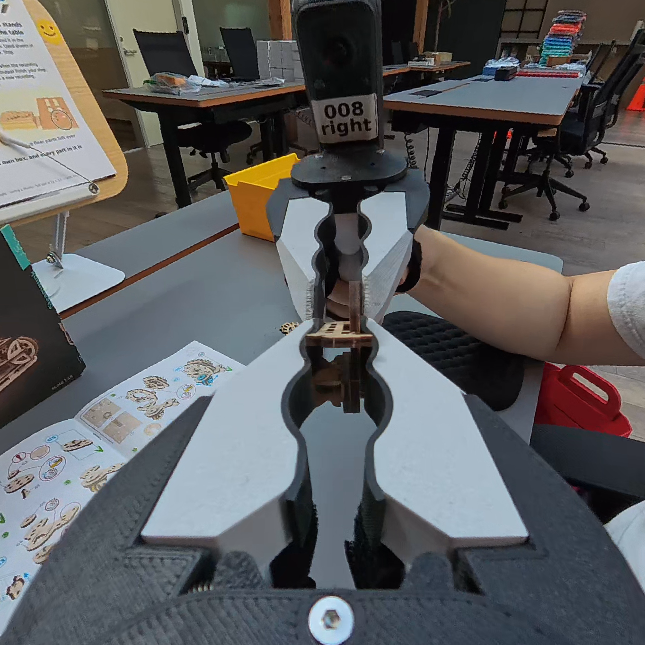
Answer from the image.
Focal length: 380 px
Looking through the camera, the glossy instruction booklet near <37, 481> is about 31.9 cm away.
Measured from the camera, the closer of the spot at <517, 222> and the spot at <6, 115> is the spot at <6, 115>.
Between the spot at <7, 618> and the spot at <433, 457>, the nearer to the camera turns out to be the spot at <433, 457>.
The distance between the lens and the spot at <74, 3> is 391.6 cm.
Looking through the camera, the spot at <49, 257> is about 61.3 cm away.
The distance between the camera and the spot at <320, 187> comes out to 23.4 cm.
